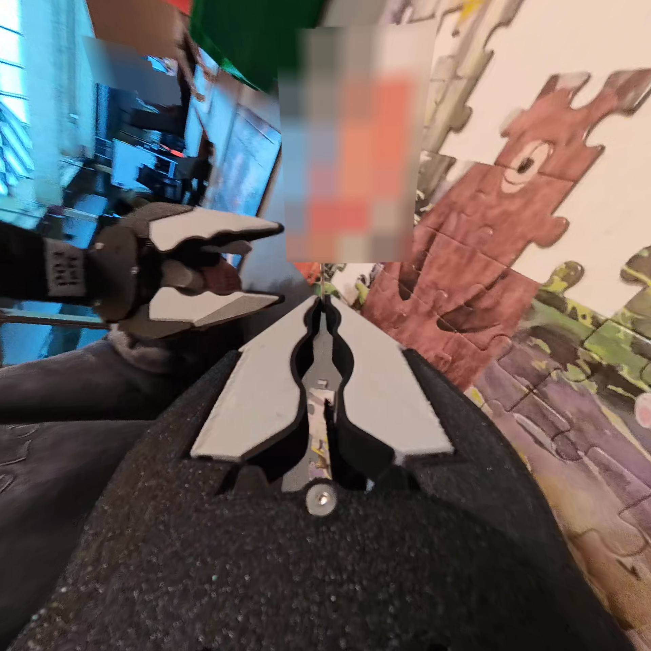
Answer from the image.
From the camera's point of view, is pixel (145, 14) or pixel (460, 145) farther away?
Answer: pixel (145, 14)
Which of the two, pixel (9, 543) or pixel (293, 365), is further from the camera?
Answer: pixel (9, 543)
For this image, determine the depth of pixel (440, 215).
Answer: about 13.3 cm
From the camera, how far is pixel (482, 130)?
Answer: about 12.0 cm
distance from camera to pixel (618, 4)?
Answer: about 8.8 cm
